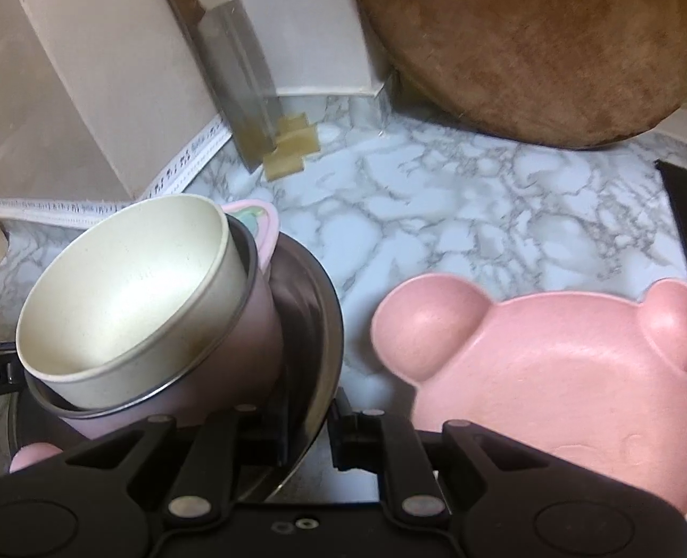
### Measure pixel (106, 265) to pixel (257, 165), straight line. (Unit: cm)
~31.0 cm

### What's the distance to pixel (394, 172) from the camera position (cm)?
~40.6 cm

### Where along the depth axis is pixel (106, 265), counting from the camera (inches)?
~6.5 in

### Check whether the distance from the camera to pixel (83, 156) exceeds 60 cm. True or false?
false

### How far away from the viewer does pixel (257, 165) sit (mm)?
~448 mm

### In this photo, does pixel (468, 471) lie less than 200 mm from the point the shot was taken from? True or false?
true

